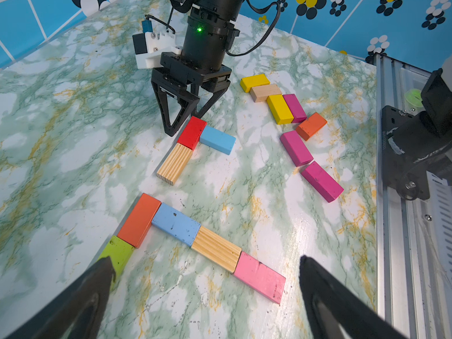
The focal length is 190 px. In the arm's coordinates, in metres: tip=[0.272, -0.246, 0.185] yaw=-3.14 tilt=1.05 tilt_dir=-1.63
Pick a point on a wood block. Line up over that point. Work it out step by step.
Wood block: at (211, 245)
Where the gripper would land: (188, 282)
Gap right in the image ~ 0.027 m
Gap up in the image ~ 0.039 m
Image right, in the arm's axes = (cos(yaw), sin(yaw)) = (cos(-3.14), sin(-3.14)) = (-1.000, -0.002)
Image up, in the arm's axes = (-sin(yaw), cos(yaw)) = (0.002, -1.000)
Move = gap right * image right + gap up * image up = 0.027 * (-1.000, -0.002) + 0.039 * (0.002, -1.000) = (-0.027, -0.039) m
Target = tip + move = (0.272, -0.246) + (-0.027, -0.039) = (0.245, -0.285) m
Length of the move = sqrt((-0.027)**2 + (-0.039)**2) = 0.047 m
Lined up to begin with (within 0.02 m)? 0.047 >= 0.02, so no
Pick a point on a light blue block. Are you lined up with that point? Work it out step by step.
Light blue block: at (170, 221)
Where the gripper would land: (188, 282)
Gap right in the image ~ -0.027 m
Gap up in the image ~ 0.065 m
Image right, in the arm's axes = (cos(yaw), sin(yaw)) = (cos(-3.14), sin(-3.14)) = (-1.000, -0.002)
Image up, in the arm's axes = (-sin(yaw), cos(yaw)) = (0.002, -1.000)
Move = gap right * image right + gap up * image up = -0.027 * (-1.000, -0.002) + 0.065 * (0.002, -1.000) = (0.027, -0.065) m
Target = tip + move = (0.272, -0.246) + (0.027, -0.065) = (0.299, -0.311) m
Length of the move = sqrt(0.027**2 + (-0.065)**2) = 0.070 m
Lined up (within 0.02 m)? 0.070 >= 0.02, so no
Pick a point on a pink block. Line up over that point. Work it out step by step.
Pink block: at (253, 272)
Where the gripper would land: (188, 282)
Gap right in the image ~ 0.078 m
Gap up in the image ~ 0.010 m
Image right, in the arm's axes = (cos(yaw), sin(yaw)) = (cos(-3.14), sin(-3.14)) = (-1.000, -0.002)
Image up, in the arm's axes = (-sin(yaw), cos(yaw)) = (0.002, -1.000)
Move = gap right * image right + gap up * image up = 0.078 * (-1.000, -0.002) + 0.010 * (0.002, -1.000) = (-0.078, -0.010) m
Target = tip + move = (0.272, -0.246) + (-0.078, -0.010) = (0.194, -0.256) m
Length of the move = sqrt((-0.078)**2 + (-0.010)**2) = 0.079 m
Lined up to begin with (within 0.02 m)? 0.079 >= 0.02, so no
